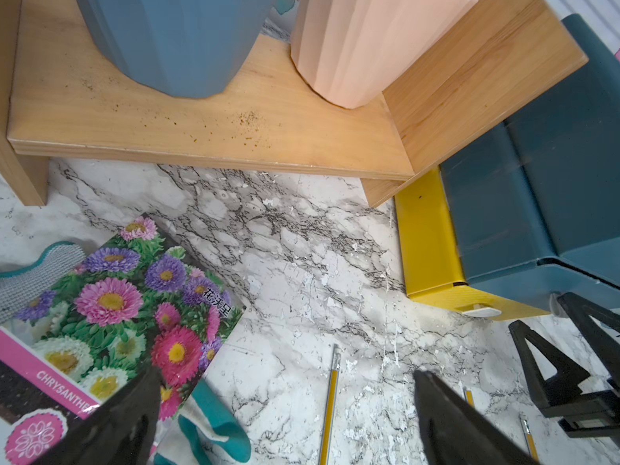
the flower seed packet at (100, 319) separation from fingertips	14.2 cm
